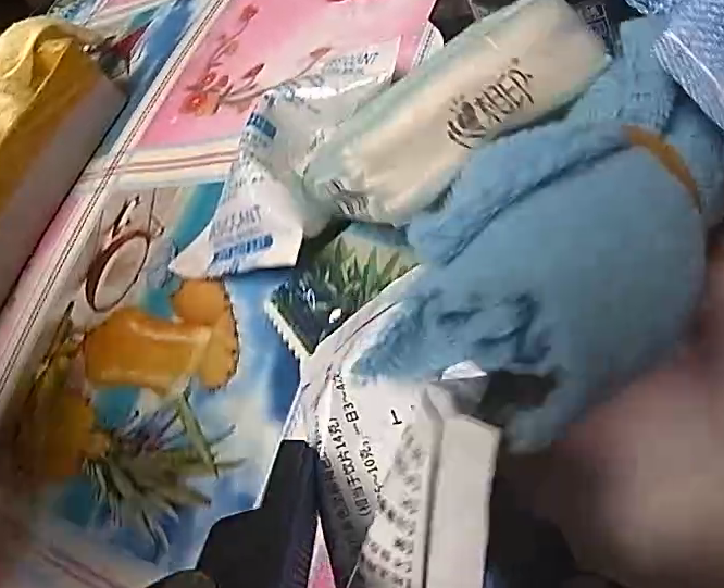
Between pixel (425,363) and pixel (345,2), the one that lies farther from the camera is pixel (345,2).
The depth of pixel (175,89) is 11 in.
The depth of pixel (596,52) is 4 in.
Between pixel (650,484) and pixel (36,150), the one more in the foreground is pixel (650,484).
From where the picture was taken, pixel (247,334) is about 7 in away.
